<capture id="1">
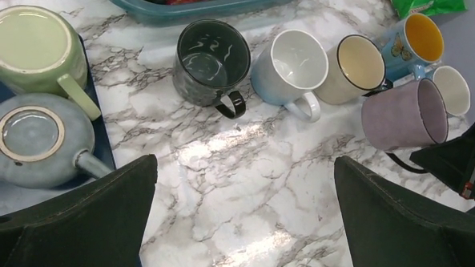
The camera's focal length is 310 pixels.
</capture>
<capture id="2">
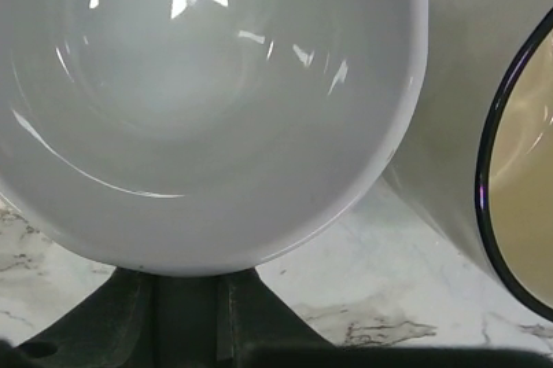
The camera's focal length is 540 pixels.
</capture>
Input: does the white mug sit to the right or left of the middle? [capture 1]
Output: Right.
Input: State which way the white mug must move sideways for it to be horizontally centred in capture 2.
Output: Right.
